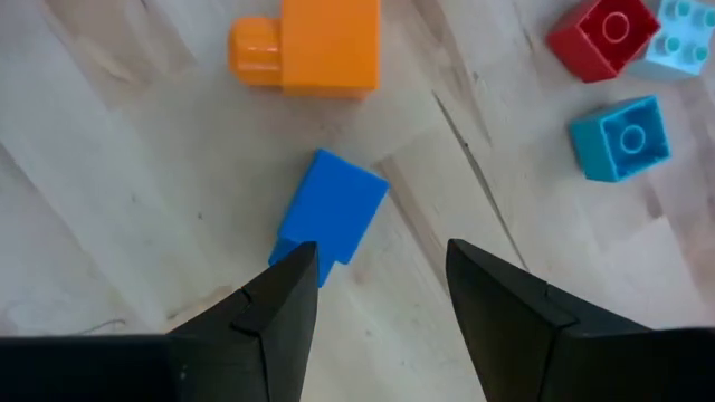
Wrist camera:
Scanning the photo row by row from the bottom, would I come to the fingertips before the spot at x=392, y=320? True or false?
false
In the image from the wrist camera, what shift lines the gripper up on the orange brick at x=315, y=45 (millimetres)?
left by 26 mm; up by 62 mm
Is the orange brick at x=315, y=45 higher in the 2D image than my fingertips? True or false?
true
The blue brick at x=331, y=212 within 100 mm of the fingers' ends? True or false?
true
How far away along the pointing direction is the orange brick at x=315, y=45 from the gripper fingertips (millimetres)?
53 mm
